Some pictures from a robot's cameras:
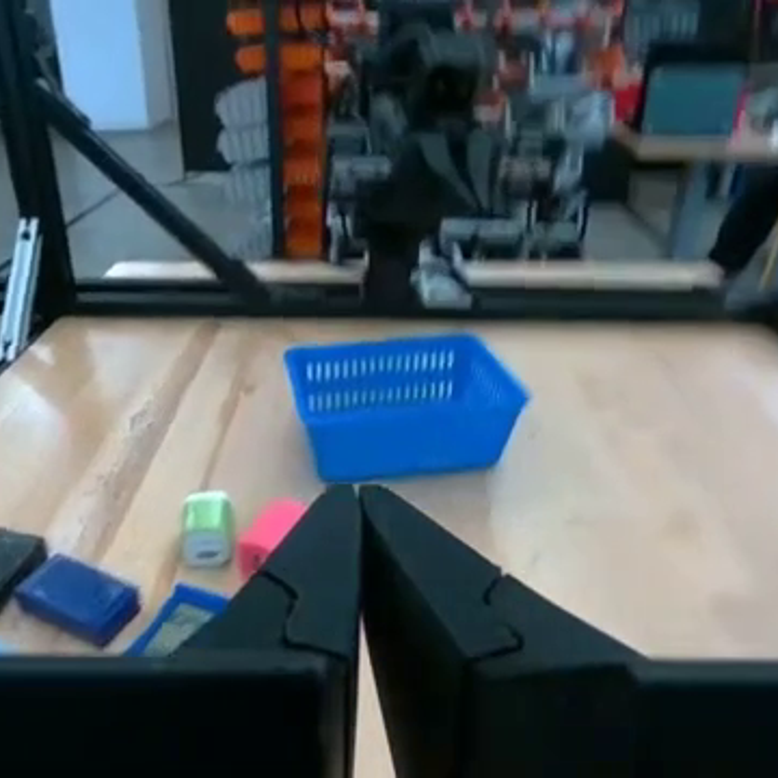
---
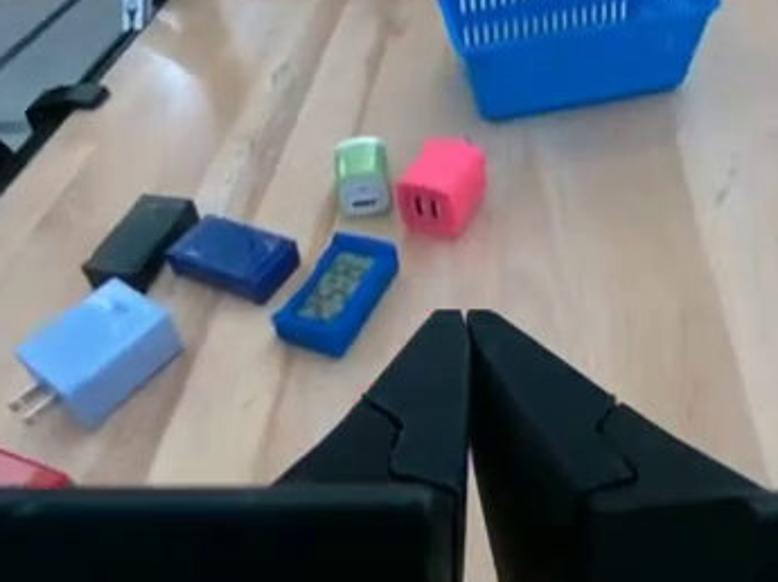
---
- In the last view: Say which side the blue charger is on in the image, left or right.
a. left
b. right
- a
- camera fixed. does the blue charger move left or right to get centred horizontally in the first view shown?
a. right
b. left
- a
